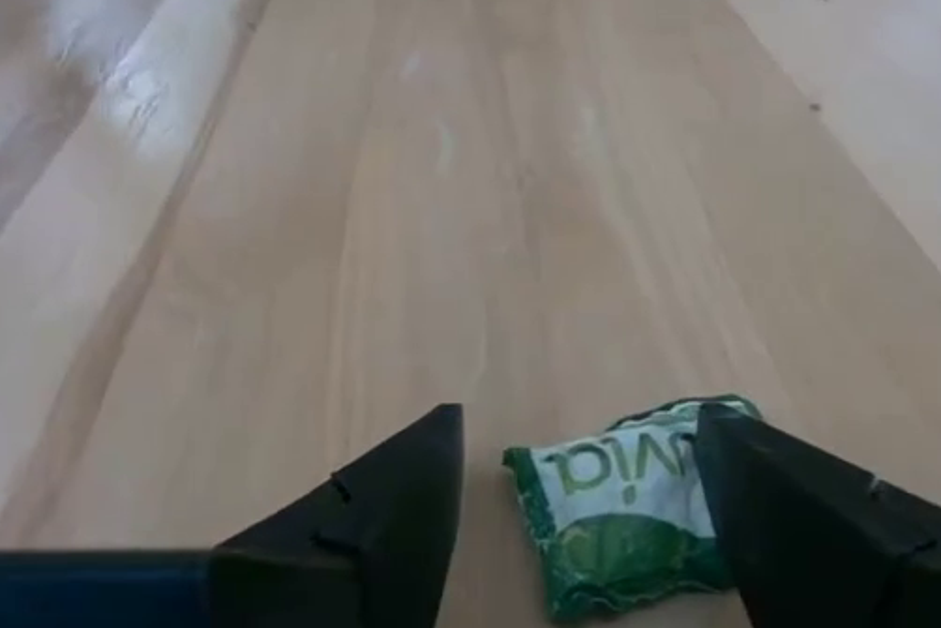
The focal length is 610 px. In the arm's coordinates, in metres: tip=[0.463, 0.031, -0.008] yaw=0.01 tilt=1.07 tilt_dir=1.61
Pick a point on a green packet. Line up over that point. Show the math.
Green packet: pixel (630, 508)
Where the gripper would land: (577, 427)
Gap right in the image: about 0.007 m
Gap up in the image: about -0.016 m
Image right, in the arm's axes = (cos(yaw), sin(yaw)) = (cos(0.01), sin(0.01)) = (1.000, 0.010)
Image up, in the arm's axes = (-sin(yaw), cos(yaw)) = (-0.010, 1.000)
Move = gap right * image right + gap up * image up = 0.007 * (1.000, 0.010) + (-0.016) * (-0.010, 1.000) = (0.007, -0.016) m
New position = tip + move = (0.463, 0.031) + (0.007, -0.016) = (0.470, 0.015) m
Distance to move = sqrt(0.007^2 + (-0.016)^2) = 0.017 m
Already lined up (within 0.02 m)? 0.017 < 0.02, so yes
